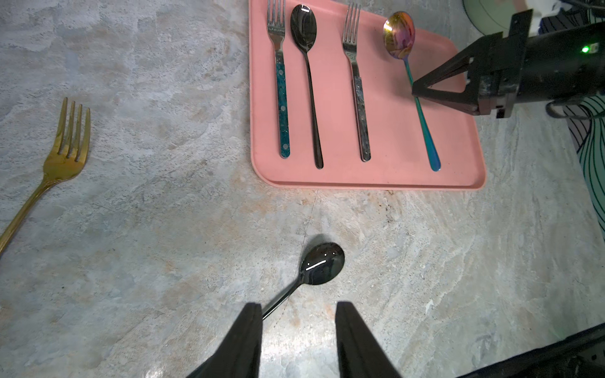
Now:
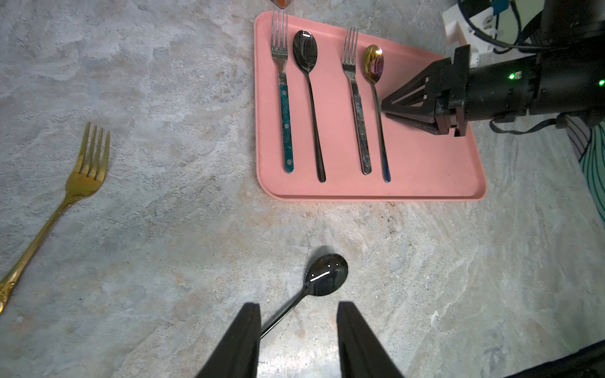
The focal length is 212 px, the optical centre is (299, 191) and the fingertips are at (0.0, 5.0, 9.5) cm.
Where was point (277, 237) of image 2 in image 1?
[272, 225]
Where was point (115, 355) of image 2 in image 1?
[102, 345]
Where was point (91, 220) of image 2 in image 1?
[72, 204]
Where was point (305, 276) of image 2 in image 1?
[300, 264]
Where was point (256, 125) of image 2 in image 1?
[251, 107]
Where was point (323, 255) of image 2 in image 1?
[319, 243]
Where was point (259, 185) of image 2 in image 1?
[253, 170]
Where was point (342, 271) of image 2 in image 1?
[338, 260]
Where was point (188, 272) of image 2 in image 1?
[178, 260]
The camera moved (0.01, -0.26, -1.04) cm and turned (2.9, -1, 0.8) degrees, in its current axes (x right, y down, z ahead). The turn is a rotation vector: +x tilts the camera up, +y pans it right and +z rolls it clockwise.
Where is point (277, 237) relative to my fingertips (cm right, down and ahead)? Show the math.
In image 1: (272, 225)
Lens distortion: small
Without the rotation = (272, 225) rotated by (-2.9, 1, -0.8) degrees = (276, 236)
Parallax in x = 276 - 277 = -1 px, too small to triangulate
Estimated depth ≈ 24.7 cm
Right of the camera ≈ -2.6 cm
Down from the camera ≈ 5.1 cm
From the fingertips = (right, down, depth) - fingertips = (-2.6, 5.1, 24.7) - (0.0, 5.0, 9.5) = (-2.6, 0.1, 15.2) cm
Between the fingers? no
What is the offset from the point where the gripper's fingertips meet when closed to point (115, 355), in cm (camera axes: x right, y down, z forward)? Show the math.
In image 1: (102, 345)
Lens distortion: small
Without the rotation = (102, 345) rotated by (-2.9, 1, -0.8) degrees = (104, 362)
Parallax in x = 104 - 115 = -11 px
Pixels from centre = 104 - 299 = -195 px
Depth = (focal length × move right - pixels from centre × move ahead) / parallax = (212 × 0.01 - (-195) × (-1.04)) / (-11) = (2.12 - 202.8) / (-11) = -200.68 / (-11) = 18.2 cm
Right of the camera ≈ -15.9 cm
Down from the camera ≈ 13.3 cm
From the fingertips = (right, down, depth) - fingertips = (-15.9, 13.3, 18.2) - (0.0, 5.0, 9.5) = (-15.9, 8.3, 8.7) cm
Between the fingers? no
